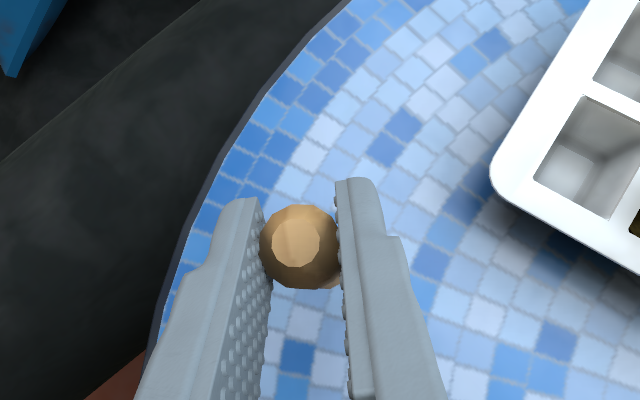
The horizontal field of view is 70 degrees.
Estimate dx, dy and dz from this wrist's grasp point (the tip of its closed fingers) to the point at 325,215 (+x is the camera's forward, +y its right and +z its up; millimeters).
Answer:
(-30, 6, -5)

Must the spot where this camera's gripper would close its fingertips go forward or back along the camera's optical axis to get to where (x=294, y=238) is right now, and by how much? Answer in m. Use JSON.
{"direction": "back", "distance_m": 0.036}

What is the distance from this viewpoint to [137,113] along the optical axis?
314 mm

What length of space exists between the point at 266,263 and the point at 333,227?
1.9cm

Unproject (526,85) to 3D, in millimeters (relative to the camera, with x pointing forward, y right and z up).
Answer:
(204, 92, 51)

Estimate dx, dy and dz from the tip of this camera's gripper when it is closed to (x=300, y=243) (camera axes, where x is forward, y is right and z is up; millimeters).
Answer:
(-36, 0, -12)

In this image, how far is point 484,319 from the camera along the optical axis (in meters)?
0.185

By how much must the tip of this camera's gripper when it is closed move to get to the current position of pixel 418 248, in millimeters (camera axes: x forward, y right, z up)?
(48, 47, -22)

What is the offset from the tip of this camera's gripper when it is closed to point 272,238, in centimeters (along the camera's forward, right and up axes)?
(-3.5, -0.7, -1.1)

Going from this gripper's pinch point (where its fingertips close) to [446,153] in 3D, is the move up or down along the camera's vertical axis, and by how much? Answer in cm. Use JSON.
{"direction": "up", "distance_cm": 1.9}

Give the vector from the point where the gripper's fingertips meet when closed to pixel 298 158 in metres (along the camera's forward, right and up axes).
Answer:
(0.064, -0.005, 0.018)

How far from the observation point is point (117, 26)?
548mm

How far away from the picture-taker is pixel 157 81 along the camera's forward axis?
318 millimetres

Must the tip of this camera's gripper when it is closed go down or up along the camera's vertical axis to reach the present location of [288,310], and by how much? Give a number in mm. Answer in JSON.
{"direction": "down", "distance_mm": 49}

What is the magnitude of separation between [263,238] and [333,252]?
18 mm

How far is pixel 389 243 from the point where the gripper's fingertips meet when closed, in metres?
0.056

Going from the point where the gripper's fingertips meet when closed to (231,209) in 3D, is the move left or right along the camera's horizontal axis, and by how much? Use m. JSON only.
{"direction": "left", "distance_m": 0.019}

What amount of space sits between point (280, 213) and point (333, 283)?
43 mm

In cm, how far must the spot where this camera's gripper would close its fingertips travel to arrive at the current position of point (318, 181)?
6.1

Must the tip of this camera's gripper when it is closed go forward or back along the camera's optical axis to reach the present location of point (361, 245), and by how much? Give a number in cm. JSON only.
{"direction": "back", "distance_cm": 5.1}
